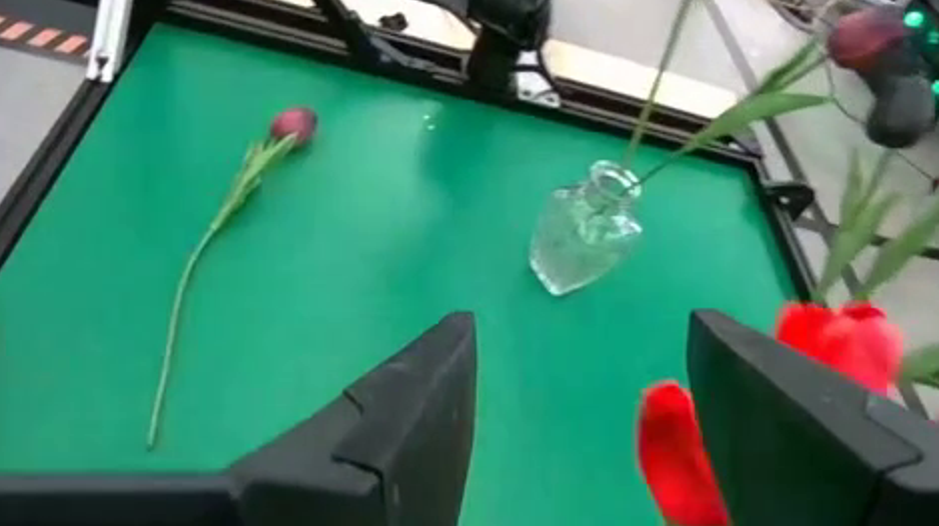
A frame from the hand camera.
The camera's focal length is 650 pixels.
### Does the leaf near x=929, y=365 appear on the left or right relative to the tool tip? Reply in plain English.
The answer is right.

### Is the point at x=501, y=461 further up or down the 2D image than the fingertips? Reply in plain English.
In the 2D image, the point at x=501, y=461 appears further down.

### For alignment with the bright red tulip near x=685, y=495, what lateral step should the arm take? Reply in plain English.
4 centimetres to the right, approximately.

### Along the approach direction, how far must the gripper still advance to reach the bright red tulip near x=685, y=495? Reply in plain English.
The bright red tulip near x=685, y=495 is 5 centimetres ahead.

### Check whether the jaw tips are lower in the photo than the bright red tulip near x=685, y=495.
No.

